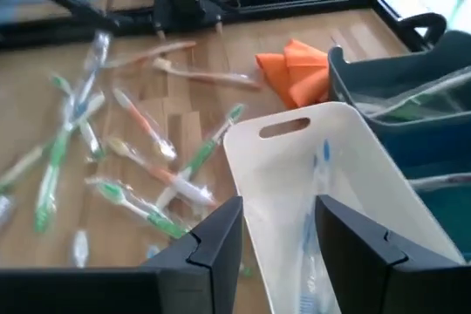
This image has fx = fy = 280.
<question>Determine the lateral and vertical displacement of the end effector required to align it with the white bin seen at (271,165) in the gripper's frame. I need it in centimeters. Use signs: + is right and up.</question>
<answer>0.6, -7.0</answer>
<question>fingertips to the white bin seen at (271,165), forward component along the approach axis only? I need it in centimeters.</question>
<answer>21.1</answer>
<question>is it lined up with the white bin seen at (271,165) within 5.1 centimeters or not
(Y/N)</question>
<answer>N</answer>
